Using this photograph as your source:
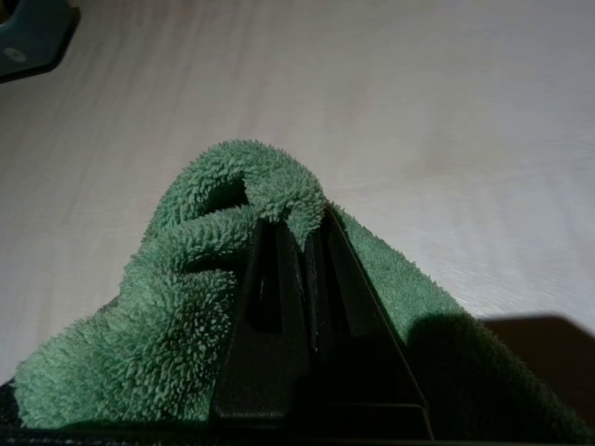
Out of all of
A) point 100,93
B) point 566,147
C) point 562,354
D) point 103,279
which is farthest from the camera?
point 100,93

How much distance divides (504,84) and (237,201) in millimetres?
111

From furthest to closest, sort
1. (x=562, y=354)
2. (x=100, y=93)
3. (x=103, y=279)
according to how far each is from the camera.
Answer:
(x=100, y=93) > (x=103, y=279) > (x=562, y=354)

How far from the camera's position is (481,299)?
130 mm

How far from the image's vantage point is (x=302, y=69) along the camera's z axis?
0.193 m

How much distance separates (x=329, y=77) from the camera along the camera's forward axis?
0.608 ft

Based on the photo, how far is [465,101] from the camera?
0.159 m

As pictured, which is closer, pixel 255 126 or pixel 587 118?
pixel 587 118

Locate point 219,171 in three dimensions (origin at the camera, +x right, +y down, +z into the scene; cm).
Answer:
(-2.3, -1.5, 11.7)

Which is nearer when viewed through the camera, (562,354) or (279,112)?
(562,354)

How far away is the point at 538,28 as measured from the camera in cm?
16.3

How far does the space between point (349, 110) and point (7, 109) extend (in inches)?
9.85

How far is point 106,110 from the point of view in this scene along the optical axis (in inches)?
9.04

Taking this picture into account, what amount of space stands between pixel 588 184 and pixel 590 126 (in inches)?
0.85

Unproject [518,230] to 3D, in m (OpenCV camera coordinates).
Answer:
(0.070, 0.003, 0.135)

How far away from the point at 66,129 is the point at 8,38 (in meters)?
0.075

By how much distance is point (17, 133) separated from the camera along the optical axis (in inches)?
9.93

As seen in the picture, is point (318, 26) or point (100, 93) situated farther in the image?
point (100, 93)

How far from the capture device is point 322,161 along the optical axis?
168 millimetres

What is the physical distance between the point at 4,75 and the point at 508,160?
334 mm

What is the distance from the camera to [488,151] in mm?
149

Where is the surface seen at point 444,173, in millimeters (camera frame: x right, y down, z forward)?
(52, -18, 150)

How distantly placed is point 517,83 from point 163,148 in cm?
15.7
